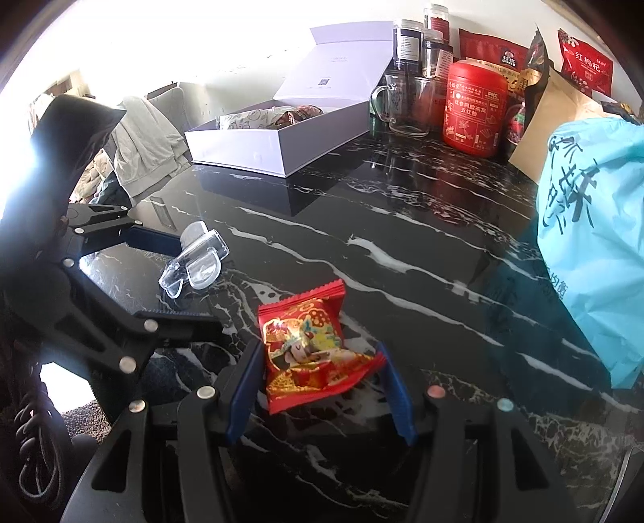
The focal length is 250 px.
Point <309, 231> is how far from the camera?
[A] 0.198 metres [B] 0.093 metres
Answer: A
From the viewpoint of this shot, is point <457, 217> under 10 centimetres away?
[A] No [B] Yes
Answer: A
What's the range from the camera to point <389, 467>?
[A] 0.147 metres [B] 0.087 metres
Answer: B
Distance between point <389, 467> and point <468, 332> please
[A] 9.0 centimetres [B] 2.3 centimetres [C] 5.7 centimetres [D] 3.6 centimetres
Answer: A
